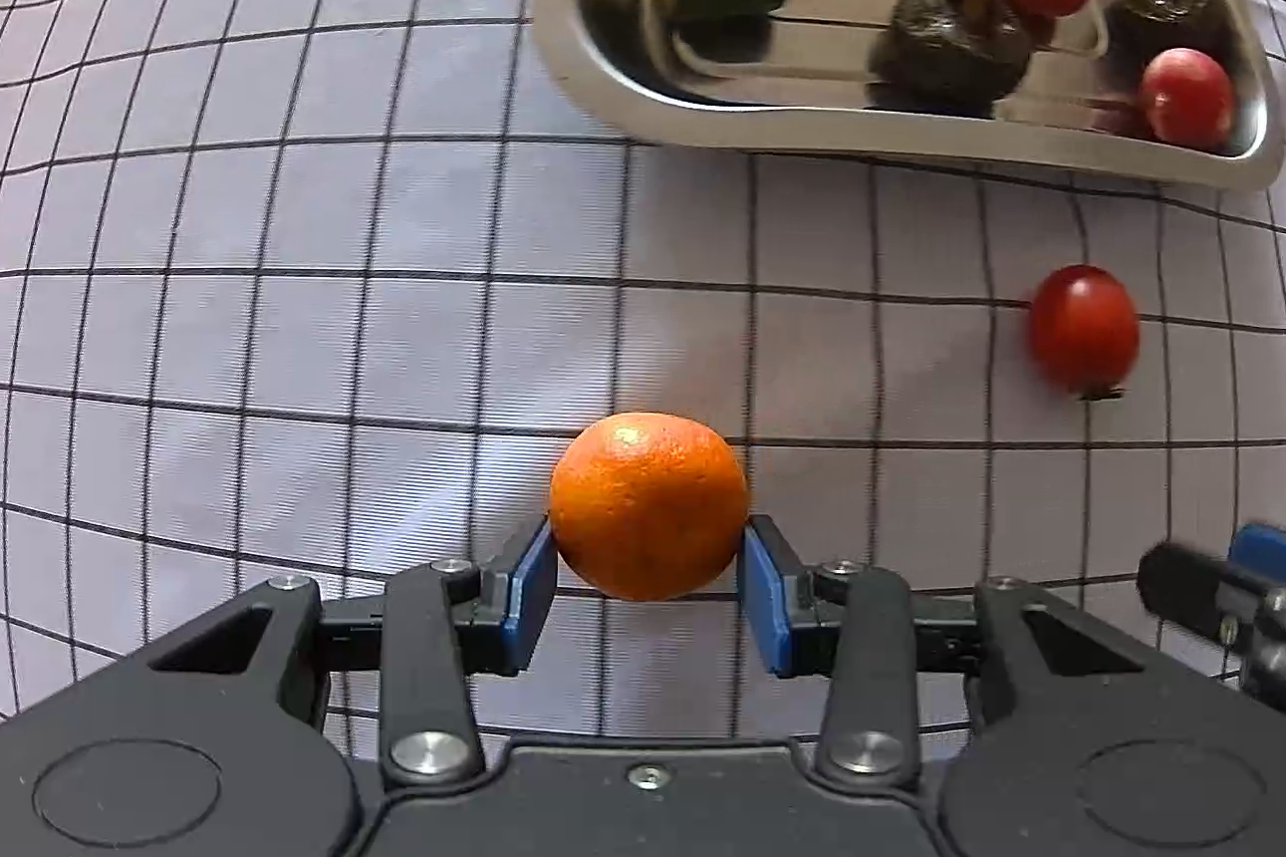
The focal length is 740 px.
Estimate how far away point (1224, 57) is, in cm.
19.8
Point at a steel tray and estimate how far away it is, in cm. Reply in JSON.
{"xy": [797, 85], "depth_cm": 21.0}
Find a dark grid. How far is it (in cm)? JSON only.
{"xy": [172, 346], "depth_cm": 19.2}
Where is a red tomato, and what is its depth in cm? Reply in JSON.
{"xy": [1080, 315], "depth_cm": 17.8}
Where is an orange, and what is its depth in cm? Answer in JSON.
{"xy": [647, 490], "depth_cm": 13.9}
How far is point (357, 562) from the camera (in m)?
0.18
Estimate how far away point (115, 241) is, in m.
0.20
